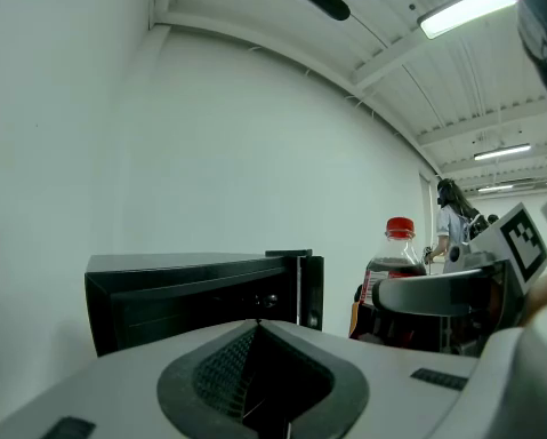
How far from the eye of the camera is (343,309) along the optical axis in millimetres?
1376

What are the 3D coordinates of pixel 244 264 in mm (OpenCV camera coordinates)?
(-46, 74, 273)

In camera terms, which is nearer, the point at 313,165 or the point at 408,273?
the point at 408,273

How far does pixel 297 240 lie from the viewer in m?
1.186

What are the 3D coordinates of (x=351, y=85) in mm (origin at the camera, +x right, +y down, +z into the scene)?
(872, -1470, 1587)

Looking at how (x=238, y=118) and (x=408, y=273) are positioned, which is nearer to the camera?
(x=408, y=273)

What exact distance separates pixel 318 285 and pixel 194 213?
744mm

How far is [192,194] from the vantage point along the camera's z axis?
2.852 ft

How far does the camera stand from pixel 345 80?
153.8 cm

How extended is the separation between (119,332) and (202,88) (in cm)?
134.8

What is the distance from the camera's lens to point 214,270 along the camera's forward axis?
0.218 metres

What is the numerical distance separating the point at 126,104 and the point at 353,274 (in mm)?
2106

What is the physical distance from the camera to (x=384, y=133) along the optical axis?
211.5cm

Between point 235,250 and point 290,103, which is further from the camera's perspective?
point 290,103

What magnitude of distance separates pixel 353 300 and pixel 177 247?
1.531 metres

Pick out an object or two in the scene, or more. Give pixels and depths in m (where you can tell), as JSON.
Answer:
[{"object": "fridge", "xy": [194, 295]}, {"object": "bottle", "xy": [397, 254], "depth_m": 0.144}]

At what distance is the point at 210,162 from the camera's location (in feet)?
3.090

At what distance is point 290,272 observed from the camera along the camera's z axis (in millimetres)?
375
